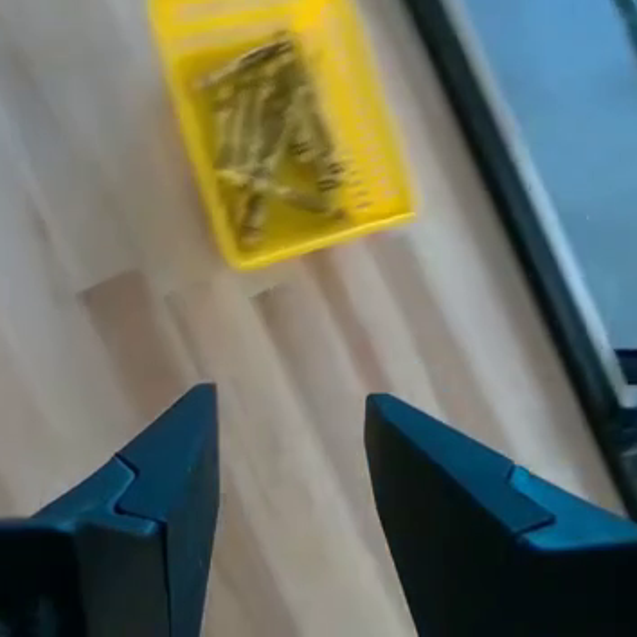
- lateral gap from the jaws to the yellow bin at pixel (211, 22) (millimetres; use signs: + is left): 35
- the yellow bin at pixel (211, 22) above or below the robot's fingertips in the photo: above
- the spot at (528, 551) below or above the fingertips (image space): below
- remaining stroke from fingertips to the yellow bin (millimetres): 270
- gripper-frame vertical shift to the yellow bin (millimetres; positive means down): -95
